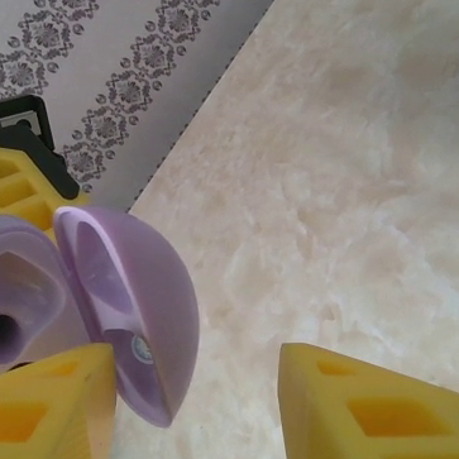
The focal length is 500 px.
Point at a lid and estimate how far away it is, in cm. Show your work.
Pixel: (134, 314)
Opposite edges: (102, 209), (179, 407)
Apparent size = sqrt((179 - 102)^2 + (407 - 209)^2) = 212 px
Physical size ≈ 4.0 cm
Distance = focal length * physical size / apparent size = 500 * 4.0 / 212 = 9.4 cm
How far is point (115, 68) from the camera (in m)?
0.68
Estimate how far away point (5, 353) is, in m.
0.09
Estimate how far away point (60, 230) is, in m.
0.10
